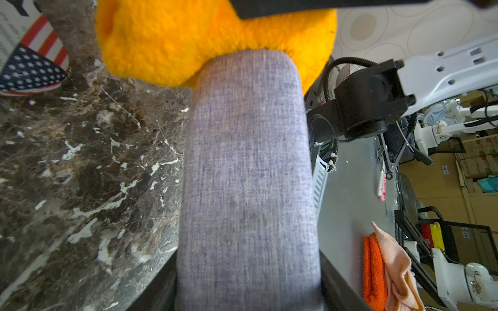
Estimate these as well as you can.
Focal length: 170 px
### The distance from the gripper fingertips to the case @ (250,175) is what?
48 millimetres

